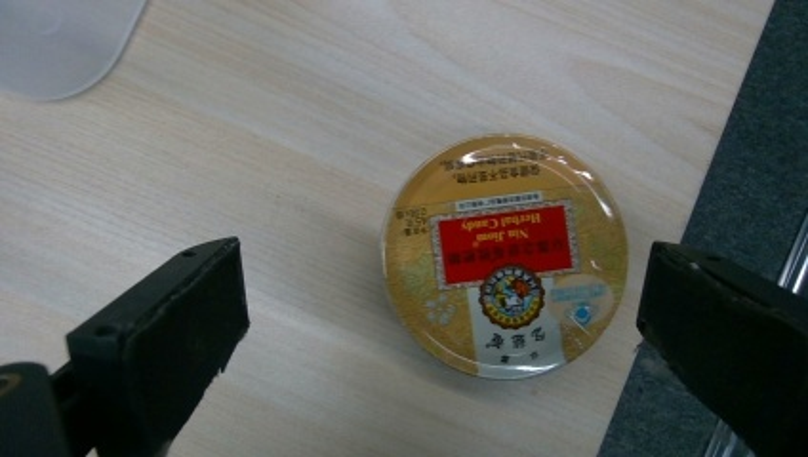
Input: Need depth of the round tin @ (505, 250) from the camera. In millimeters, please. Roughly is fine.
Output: approx. 116 mm
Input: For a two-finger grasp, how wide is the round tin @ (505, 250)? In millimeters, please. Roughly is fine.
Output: approx. 68 mm
